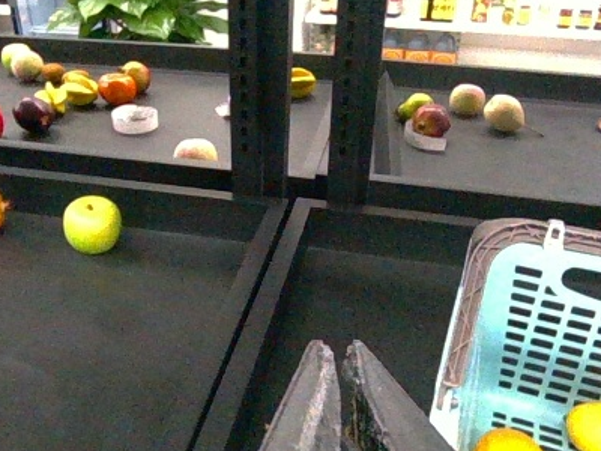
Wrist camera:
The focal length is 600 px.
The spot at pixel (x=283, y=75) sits 0.846 m from the camera.
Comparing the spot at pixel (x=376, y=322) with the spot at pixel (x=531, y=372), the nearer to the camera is the spot at pixel (x=531, y=372).
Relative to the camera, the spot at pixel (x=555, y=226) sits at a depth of 0.412 m.
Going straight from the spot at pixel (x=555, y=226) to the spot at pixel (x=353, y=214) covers 0.483 m.
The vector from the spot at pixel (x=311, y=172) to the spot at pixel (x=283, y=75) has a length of 0.188 m.
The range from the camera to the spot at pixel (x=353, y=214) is 0.886 m.
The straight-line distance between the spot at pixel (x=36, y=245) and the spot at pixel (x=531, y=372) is 0.704 m.
